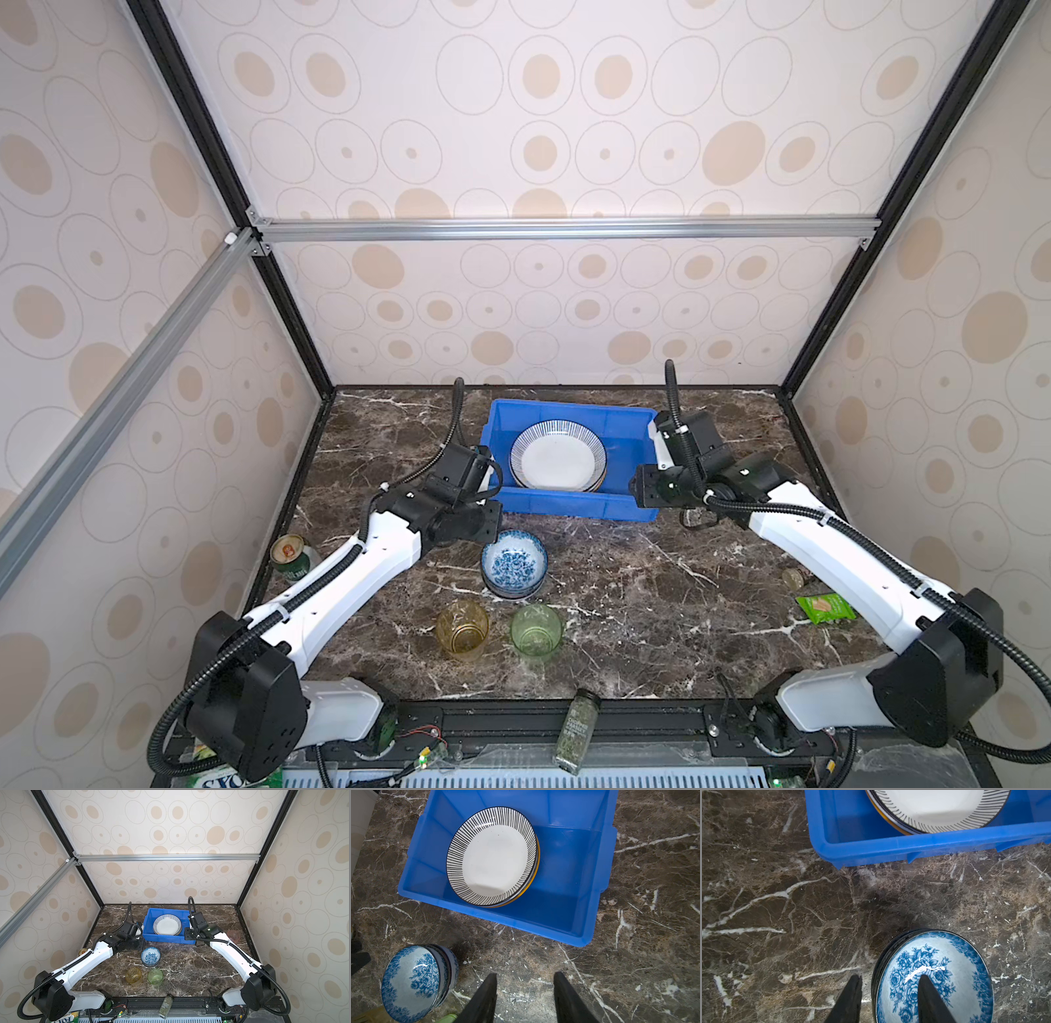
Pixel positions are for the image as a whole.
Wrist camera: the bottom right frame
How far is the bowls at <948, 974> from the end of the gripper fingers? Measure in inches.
4.9

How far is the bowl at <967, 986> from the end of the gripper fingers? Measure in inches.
5.0

